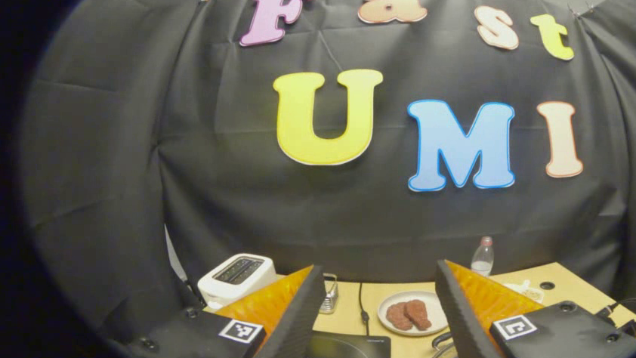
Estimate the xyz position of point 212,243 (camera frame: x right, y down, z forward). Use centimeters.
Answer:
(-43.0, 29.0, 86.6)

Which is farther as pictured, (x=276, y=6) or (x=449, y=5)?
(x=276, y=6)

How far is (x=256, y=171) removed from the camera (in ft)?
2.525

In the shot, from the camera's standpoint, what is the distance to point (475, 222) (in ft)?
2.061

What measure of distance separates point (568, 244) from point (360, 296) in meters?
0.835

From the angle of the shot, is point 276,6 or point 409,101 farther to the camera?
point 276,6

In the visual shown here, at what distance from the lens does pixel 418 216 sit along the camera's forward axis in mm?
679

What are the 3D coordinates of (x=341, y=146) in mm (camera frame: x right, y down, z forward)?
(66, -109, 699)

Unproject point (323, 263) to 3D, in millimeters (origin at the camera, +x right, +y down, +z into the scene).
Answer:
(7, 325, 778)

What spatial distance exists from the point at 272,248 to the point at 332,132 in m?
0.493

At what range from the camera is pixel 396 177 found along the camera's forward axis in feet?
2.225

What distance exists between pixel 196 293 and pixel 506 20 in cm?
191.7

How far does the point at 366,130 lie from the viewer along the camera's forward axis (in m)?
0.675

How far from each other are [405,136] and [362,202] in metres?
0.261

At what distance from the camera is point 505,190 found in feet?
1.918

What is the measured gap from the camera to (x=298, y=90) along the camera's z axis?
70.6cm

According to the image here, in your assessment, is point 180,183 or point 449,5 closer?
point 449,5

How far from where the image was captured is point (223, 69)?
0.760 m

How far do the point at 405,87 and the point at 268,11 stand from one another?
0.660 metres

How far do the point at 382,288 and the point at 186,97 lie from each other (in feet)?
3.458

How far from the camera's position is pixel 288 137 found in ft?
2.397
